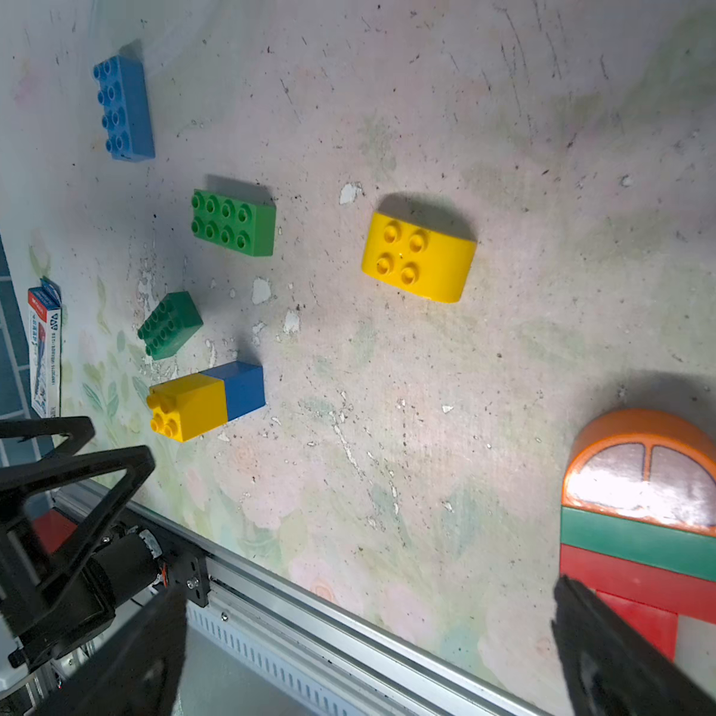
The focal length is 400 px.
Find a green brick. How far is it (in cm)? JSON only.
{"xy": [230, 222], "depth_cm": 28.0}
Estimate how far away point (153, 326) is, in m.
0.359
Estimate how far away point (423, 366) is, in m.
0.249
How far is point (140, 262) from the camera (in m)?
0.386
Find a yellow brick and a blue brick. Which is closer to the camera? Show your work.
Yellow brick: pixel (412, 257), depth ≈ 21.5 cm
Blue brick: pixel (122, 95), depth ≈ 31.4 cm
Comparison: 21.5 < 31.4
Answer: yellow brick
